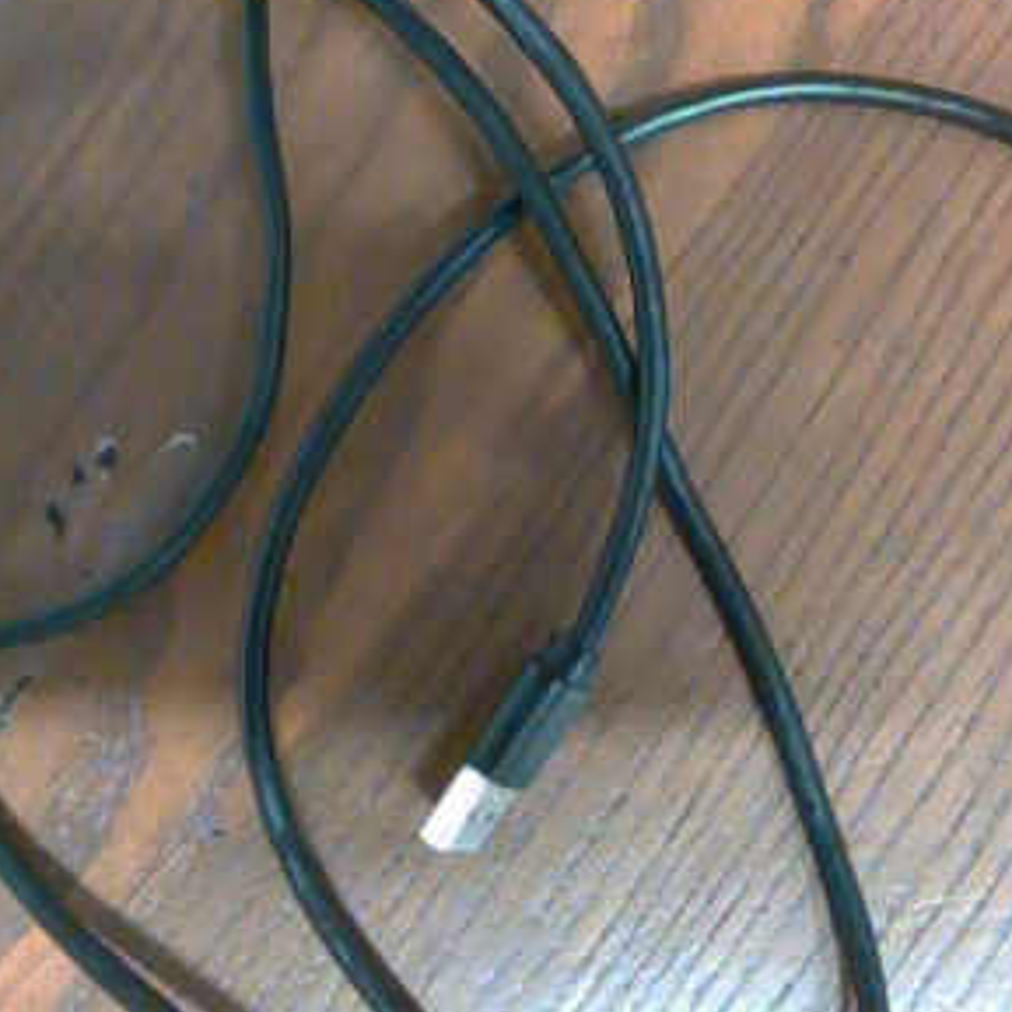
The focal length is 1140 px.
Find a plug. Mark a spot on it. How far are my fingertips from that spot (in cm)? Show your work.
Where the fingertips would meet: at (509, 934), depth ≈ 9.5 cm
Plug: at (548, 695), depth ≈ 16.1 cm
Forward = object depth − fingertip depth = 16.1 − 9.5 = 6.6 cm
Right of the fingertips ≈ 0.5 cm
Down from the fingertips ≈ -1.0 cm
Distance = √(forward² + right² + down²) = √(6.6² + 0.5² + (-1.0)²) = 6.7 cm
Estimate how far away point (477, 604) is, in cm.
17.4
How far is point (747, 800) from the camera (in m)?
0.169
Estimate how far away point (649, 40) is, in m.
0.184
